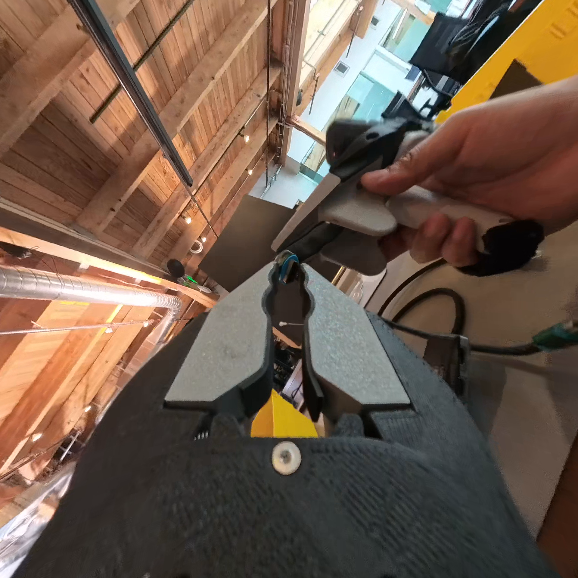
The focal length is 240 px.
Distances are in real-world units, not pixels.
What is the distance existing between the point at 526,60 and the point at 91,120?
132.33 inches

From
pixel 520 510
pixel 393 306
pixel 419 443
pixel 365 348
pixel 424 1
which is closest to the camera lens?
pixel 419 443

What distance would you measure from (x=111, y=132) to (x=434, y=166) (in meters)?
3.68

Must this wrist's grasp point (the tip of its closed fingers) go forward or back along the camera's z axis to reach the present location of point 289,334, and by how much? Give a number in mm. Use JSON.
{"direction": "forward", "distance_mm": 410}

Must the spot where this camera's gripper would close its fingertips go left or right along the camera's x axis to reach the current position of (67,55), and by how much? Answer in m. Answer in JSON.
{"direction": "left", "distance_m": 1.656}

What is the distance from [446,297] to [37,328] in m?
3.89

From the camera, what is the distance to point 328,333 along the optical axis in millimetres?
85

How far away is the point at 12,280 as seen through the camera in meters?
1.81

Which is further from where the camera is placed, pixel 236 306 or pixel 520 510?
pixel 520 510

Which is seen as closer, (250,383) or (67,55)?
(250,383)

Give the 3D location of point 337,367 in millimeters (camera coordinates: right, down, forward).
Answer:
(15, 24, 74)

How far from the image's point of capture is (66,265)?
2.79m

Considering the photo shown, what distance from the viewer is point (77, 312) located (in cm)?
378.7

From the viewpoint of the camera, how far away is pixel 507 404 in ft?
0.61

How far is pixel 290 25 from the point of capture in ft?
13.08

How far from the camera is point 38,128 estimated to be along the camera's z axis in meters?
2.10

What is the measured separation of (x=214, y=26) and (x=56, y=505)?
8403mm

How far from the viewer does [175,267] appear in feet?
16.07

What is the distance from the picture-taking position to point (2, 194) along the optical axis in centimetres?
213.1

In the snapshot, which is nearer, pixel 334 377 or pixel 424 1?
pixel 334 377

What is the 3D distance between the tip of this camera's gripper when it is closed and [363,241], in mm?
75

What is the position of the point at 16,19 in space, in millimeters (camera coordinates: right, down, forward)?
(-1881, -1856, 1671)

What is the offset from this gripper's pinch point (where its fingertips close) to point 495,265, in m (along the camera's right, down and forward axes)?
(0.132, 0.000, 0.002)

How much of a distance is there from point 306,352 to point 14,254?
9.283 feet

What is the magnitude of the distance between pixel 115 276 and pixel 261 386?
4470mm

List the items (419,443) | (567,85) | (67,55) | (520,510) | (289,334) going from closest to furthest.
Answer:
(419,443)
(567,85)
(520,510)
(289,334)
(67,55)

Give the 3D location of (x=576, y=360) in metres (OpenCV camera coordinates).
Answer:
(0.195, 0.048, 0.164)
